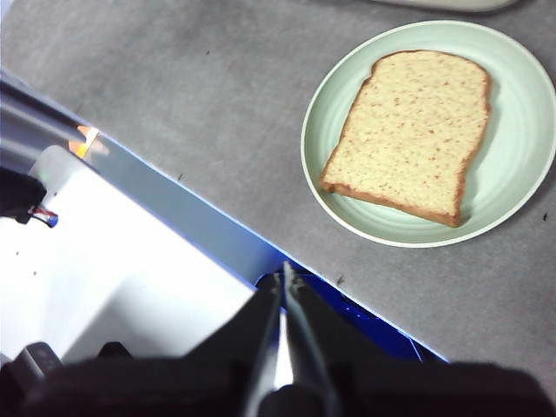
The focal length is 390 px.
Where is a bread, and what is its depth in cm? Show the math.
Location: (412, 130)
Edge pixels: (387, 206), (432, 51)
Span in the image = √((432 - 387)² + (206 - 51)²) = 161 px
Physical span ≈ 14.1 cm
Depth = focal length × physical span / span in the image = 390 × 14.1 / 161 = 34.2 cm
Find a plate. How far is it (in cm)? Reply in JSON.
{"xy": [520, 164], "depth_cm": 29.5}
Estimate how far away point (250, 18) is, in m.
0.46
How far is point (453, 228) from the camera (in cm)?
30.0
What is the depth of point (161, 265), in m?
0.41
